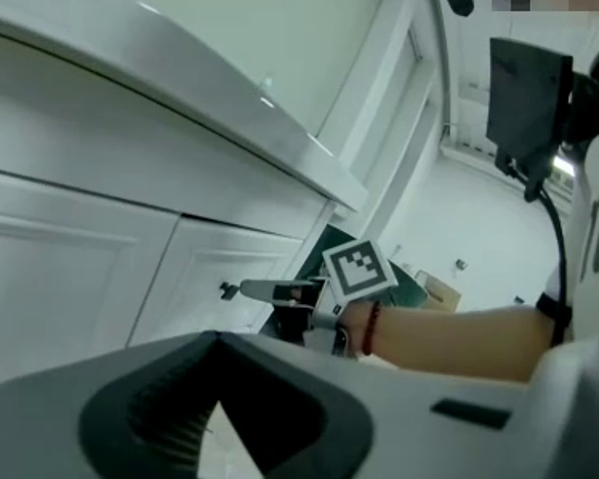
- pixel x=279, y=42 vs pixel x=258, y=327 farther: Pixel x=279, y=42
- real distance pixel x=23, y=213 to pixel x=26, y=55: 12 cm
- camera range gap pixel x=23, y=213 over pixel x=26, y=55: 4 cm
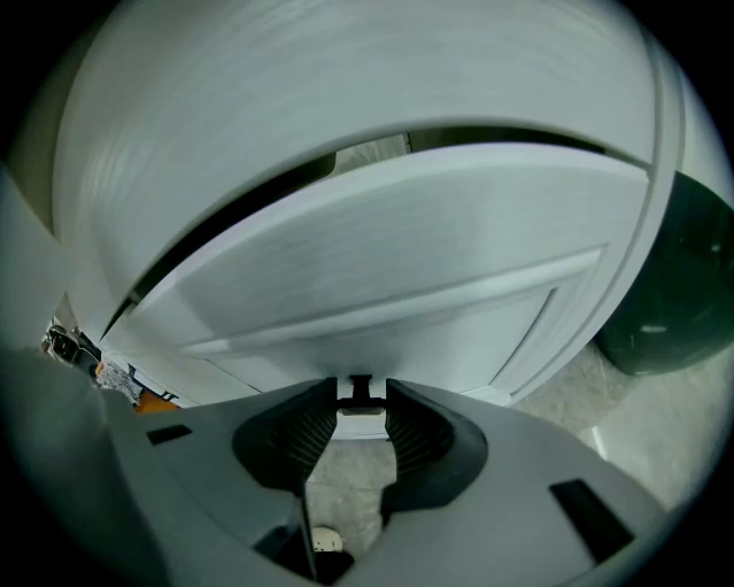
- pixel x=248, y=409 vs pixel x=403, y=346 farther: Pixel x=403, y=346
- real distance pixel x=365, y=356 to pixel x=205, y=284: 10 cm
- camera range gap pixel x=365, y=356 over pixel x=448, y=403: 3 cm
